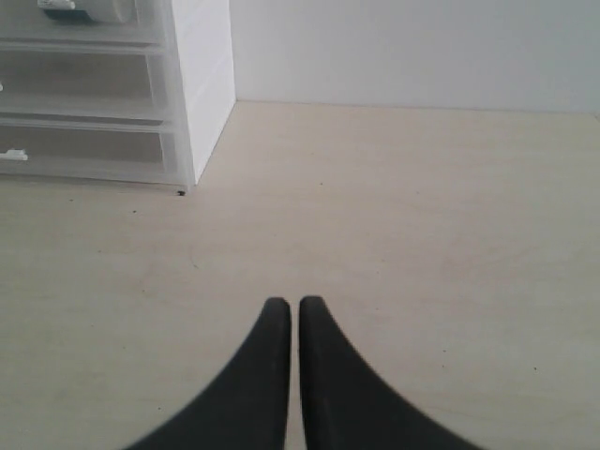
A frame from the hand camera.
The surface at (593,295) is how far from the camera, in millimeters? 368 mm.
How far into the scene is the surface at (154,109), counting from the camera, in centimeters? 43.7 cm.
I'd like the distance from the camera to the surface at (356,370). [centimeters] 8.1 cm.
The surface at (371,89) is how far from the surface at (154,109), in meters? 0.327 m.
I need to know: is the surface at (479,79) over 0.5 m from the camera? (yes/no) Yes.
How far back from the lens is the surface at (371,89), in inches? 25.6 in.
